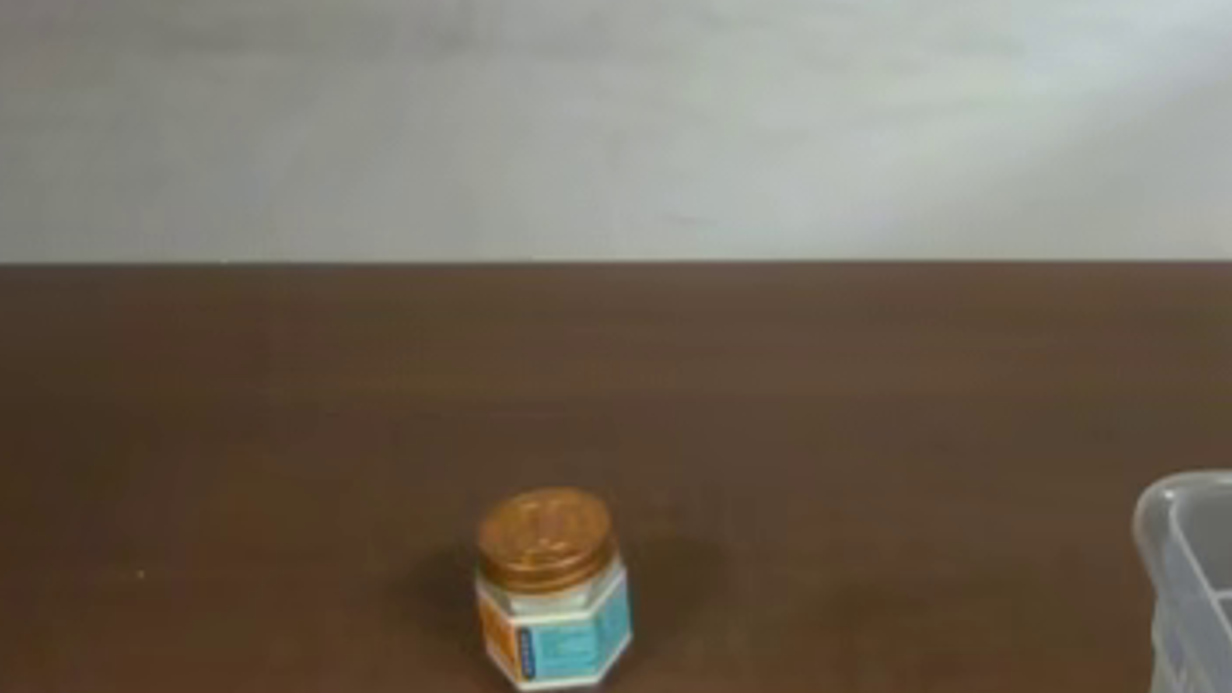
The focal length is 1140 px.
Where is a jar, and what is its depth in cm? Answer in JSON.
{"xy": [551, 565], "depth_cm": 32.4}
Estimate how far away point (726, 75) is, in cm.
58.3
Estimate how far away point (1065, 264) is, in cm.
63.0
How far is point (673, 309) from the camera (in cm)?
58.0
